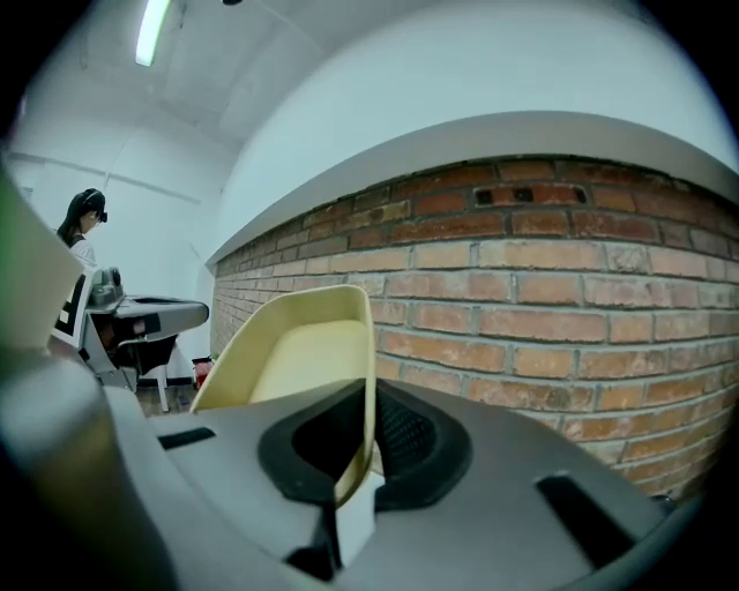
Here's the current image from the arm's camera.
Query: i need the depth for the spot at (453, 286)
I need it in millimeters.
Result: 292 mm
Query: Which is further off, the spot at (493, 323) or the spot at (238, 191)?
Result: the spot at (238, 191)
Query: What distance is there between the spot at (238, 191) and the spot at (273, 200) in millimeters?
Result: 735 mm
